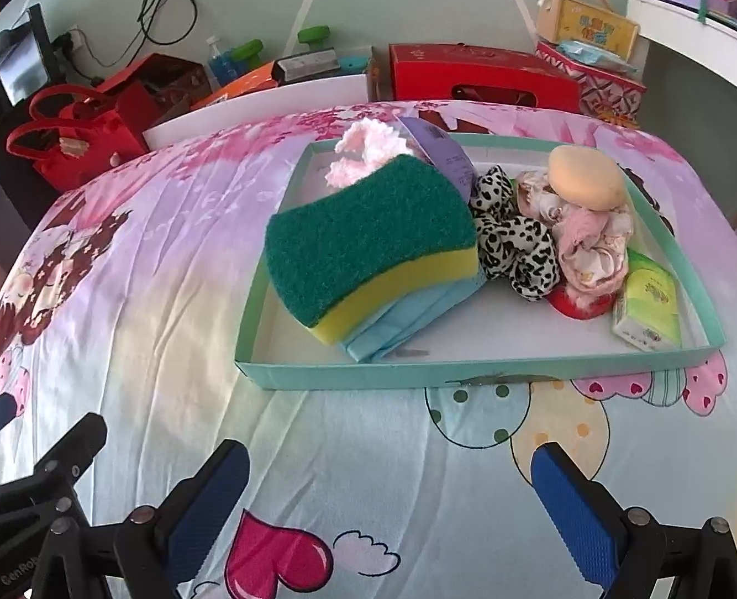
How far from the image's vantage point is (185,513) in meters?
0.061

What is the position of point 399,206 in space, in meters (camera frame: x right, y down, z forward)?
(0.014, -0.044, 0.156)

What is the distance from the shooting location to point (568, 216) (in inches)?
6.30

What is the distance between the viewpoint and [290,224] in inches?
6.68

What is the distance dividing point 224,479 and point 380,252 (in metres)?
0.107

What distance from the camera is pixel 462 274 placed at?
0.155 m

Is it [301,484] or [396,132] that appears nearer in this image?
[301,484]

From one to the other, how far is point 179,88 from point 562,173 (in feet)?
2.512

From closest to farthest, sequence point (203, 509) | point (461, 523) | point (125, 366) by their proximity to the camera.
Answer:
point (203, 509) < point (461, 523) < point (125, 366)

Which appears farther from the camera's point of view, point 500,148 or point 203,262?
point 500,148

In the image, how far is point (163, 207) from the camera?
31.9 centimetres

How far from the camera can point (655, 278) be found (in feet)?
0.517

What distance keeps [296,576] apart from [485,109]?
0.503 meters

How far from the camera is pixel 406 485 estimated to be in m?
0.137

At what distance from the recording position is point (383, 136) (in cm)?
19.3

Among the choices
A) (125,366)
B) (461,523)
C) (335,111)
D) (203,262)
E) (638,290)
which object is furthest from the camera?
(335,111)

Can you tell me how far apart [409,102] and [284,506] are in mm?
477

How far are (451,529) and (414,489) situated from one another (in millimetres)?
26

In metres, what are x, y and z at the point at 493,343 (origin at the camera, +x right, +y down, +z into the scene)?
(0.067, 0.023, 0.175)

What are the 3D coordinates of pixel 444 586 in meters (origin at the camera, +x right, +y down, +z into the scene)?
(0.032, 0.122, 0.105)

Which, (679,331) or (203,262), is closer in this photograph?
(679,331)

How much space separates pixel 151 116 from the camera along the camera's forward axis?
1.586ft

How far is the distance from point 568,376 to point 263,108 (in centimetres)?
53.1
